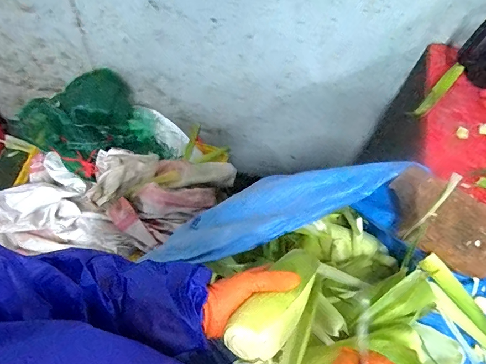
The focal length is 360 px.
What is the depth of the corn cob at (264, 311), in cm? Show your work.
Edge pixels: (315, 259), (236, 357)
Real size ≈ 15.6 cm
Apparent size = √((315 - 236)² + (357 - 259)²) = 126 px
Depth = focal length · real size / apparent size = 360 · 15.6 / 126 = 44.6 cm
